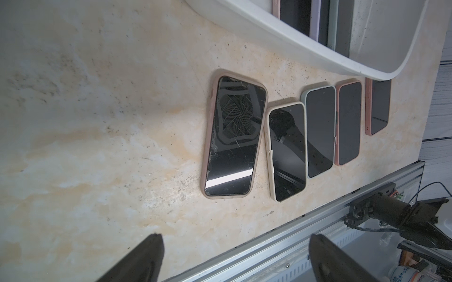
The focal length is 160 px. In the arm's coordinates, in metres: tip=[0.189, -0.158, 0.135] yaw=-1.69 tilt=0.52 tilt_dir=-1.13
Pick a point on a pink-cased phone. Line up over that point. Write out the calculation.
Pink-cased phone: at (220, 72)
Spot straight below the gripper: (188, 172)
Gap right in the picture: about 0.045 m
Gap up in the picture: about 0.115 m
Picture right, in the arm's axes = (cos(yaw), sin(yaw)) = (cos(-1.69), sin(-1.69)) = (-0.119, -0.993)
Picture up, in the arm's axes = (-sin(yaw), cos(yaw)) = (0.993, -0.119)
Move = gap right * picture right + gap up * picture up = 0.045 * (-0.119, -0.993) + 0.115 * (0.993, -0.119) = (0.109, -0.058) m
New position = tip + move = (0.189, -0.158) + (0.109, -0.058) = (0.298, -0.216) m
Length of the move = sqrt(0.109^2 + (-0.058)^2) = 0.123 m
Lined up already (within 0.02 m)? 0.123 >= 0.02, so no
